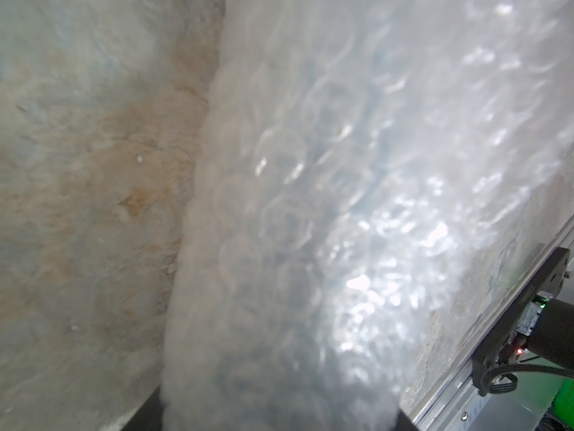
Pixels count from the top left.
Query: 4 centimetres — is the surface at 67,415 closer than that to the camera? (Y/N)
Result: N
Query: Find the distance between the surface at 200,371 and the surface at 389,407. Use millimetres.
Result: Roughly 49 millimetres
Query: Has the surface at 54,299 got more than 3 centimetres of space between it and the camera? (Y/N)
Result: Y
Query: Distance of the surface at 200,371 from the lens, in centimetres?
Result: Roughly 5.8 centimetres
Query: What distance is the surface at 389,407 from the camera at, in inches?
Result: Roughly 2.4 inches
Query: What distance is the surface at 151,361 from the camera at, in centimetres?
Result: Roughly 8.2 centimetres
